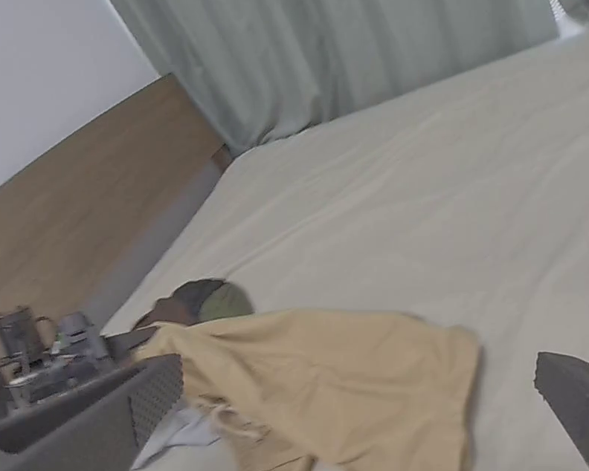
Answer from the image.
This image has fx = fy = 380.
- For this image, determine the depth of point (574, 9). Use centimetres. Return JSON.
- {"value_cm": 89.4}
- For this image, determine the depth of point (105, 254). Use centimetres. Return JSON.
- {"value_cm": 119.4}
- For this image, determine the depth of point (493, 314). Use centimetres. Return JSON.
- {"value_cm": 46.5}
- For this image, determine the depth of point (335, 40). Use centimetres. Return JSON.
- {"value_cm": 127.1}
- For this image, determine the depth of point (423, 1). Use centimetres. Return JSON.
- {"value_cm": 106.9}
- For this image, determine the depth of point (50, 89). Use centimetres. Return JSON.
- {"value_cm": 118.5}
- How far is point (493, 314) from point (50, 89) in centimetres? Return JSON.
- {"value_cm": 145.3}
